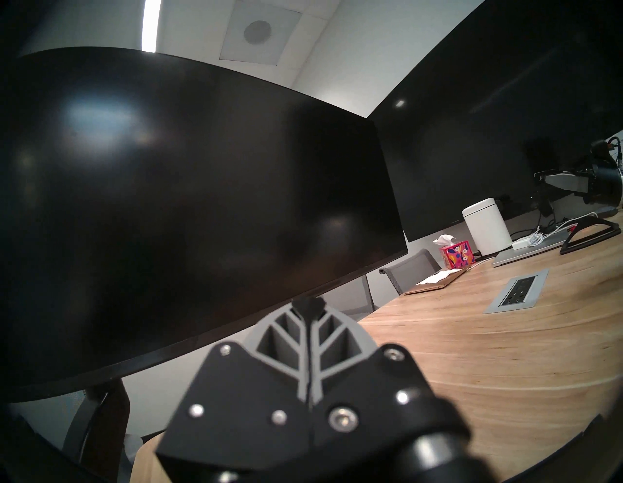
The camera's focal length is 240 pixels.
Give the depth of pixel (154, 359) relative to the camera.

The distance between the lens and pixel (154, 359) is 20.1 cm.

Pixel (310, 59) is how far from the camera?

The estimated depth of pixel (310, 59) from the camera is 222.0 cm.

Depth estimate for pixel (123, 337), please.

The distance from the camera to pixel (123, 337) is 18.6 cm.

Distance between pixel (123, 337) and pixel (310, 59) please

A straight line from pixel (123, 337) to pixel (310, 59) would be 281.0 cm long.

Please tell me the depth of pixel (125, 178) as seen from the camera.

Pixel (125, 178) lies at roughly 21.3 cm from the camera.

